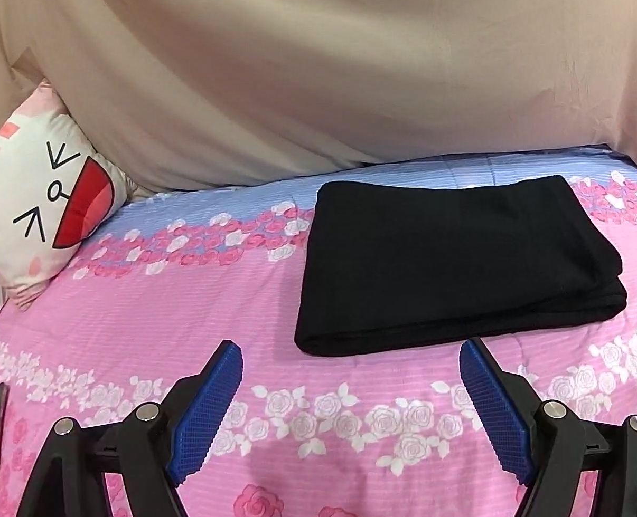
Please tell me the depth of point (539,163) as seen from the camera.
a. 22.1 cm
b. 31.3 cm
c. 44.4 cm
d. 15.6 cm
c.
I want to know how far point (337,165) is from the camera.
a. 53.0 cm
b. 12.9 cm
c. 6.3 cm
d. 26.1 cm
a.
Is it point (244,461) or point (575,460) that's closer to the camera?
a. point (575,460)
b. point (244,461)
a.
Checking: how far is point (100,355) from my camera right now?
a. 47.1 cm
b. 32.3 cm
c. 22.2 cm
b.
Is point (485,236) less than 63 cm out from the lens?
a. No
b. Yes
b.
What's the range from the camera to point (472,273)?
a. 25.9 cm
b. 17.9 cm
a.
